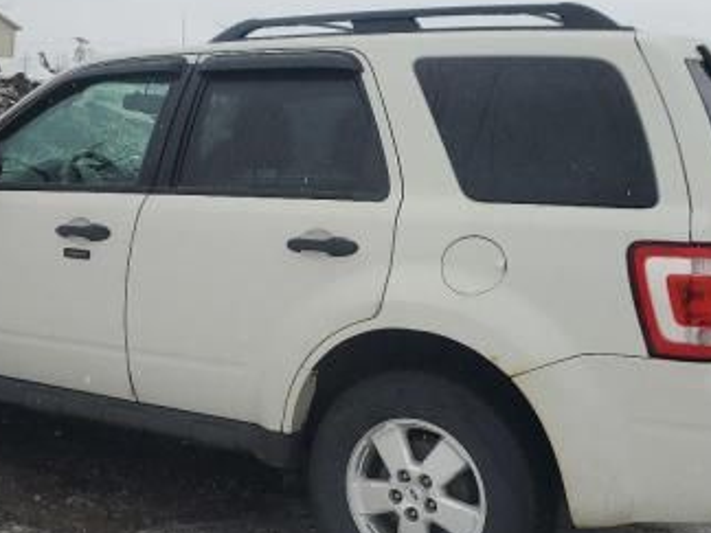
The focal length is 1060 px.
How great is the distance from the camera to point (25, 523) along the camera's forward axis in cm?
402

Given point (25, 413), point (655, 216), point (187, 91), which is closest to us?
point (655, 216)

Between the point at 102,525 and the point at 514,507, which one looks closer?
the point at 514,507

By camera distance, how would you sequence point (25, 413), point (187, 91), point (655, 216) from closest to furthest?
point (655, 216) → point (187, 91) → point (25, 413)

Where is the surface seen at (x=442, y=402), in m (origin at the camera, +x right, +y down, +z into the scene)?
(0.27, 0.42, 3.29)

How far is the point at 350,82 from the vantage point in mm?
3602

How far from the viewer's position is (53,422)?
5.33m

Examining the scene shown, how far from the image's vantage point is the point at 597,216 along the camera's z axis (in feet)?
10.2

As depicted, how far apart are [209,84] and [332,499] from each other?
1.57 metres

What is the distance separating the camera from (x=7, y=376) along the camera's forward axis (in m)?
4.27

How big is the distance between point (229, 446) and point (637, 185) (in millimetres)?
1648

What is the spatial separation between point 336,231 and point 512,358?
0.71m

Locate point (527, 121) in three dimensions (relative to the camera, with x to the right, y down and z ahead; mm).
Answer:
(523, -440, 3296)

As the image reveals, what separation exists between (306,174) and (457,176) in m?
0.55

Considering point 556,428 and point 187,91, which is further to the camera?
point 187,91

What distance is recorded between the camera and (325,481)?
3.52 m

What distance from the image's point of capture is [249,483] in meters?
4.61

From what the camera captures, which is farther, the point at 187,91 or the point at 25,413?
the point at 25,413

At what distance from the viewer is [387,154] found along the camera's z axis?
3.46 metres

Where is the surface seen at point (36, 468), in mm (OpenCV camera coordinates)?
(-1440, 910, 4642)

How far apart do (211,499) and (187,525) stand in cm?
32

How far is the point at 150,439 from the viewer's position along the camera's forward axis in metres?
5.10

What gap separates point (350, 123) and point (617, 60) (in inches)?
34.7
